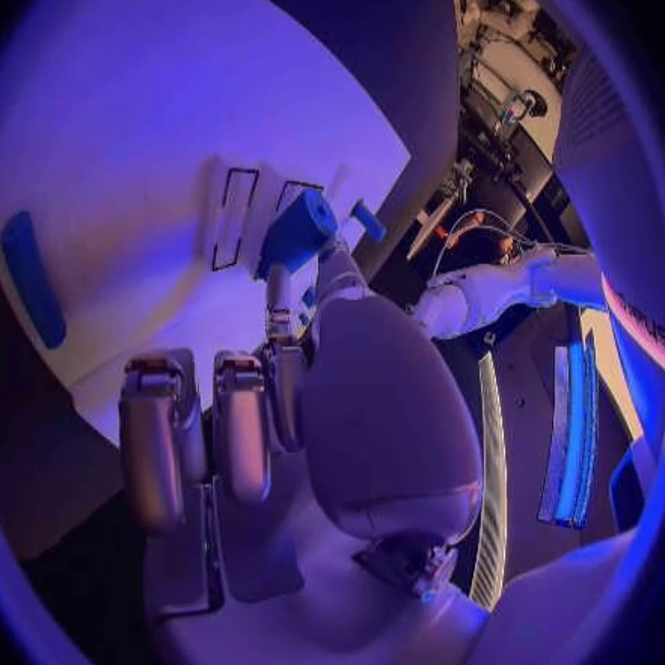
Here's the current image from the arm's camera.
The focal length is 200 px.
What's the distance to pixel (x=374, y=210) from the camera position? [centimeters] 29.3
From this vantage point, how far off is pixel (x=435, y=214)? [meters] 1.383
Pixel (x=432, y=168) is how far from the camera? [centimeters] 37.9
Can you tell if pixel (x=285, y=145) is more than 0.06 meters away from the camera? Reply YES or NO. YES
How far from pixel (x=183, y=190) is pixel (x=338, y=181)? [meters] 0.139
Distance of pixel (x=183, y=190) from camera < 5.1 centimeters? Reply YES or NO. NO
